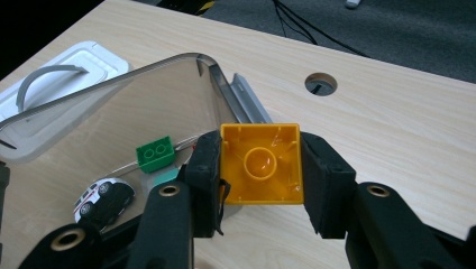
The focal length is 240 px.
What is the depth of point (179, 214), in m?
0.061
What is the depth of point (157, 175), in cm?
32.9
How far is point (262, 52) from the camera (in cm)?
43.5
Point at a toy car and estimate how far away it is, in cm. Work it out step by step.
Location: (101, 204)
Edges: (86, 189), (117, 215)
Size in pixels = sqrt((117 - 86)^2 + (215 - 189)^2) = 40 px
Real size ≈ 4.8 cm
Distance = focal length * real size / size in pixels = 240 * 4.8 / 40 = 28.8 cm
